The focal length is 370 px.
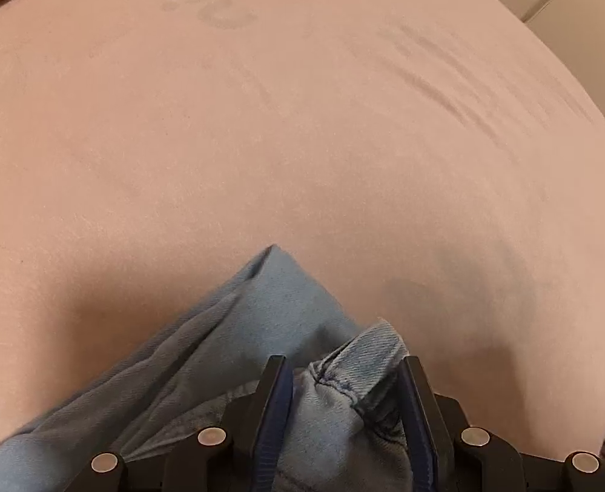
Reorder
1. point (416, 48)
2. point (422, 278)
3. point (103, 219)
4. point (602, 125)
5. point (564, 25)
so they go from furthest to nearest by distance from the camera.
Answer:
1. point (564, 25)
2. point (602, 125)
3. point (416, 48)
4. point (422, 278)
5. point (103, 219)

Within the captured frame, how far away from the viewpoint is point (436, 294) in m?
0.201

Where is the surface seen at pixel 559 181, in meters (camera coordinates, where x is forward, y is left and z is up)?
(0.294, -0.243, 0.066)

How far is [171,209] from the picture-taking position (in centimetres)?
17.3

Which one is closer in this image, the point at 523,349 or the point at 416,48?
the point at 523,349

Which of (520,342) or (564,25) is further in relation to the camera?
(564,25)

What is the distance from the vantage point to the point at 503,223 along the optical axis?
9.53 inches

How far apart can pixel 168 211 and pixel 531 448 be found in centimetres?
25.7

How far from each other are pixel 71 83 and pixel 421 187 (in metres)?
0.230

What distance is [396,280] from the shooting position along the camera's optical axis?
197 millimetres

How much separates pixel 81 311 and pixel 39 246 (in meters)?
0.039

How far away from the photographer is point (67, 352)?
5.27 inches

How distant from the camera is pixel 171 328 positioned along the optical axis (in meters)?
0.146

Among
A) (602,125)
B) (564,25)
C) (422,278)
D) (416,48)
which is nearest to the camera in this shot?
(422,278)

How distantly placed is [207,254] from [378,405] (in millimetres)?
100

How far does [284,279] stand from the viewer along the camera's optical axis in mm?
165

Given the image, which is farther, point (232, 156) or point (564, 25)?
point (564, 25)

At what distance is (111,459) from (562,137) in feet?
1.496

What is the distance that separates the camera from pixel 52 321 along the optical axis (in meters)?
0.136

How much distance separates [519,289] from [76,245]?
26.8 centimetres

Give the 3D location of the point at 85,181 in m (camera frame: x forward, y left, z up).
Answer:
(0.163, 0.110, 0.033)

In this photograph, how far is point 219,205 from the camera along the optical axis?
18.1cm

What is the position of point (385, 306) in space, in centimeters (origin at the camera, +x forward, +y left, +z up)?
(18.9, -4.3, -3.2)
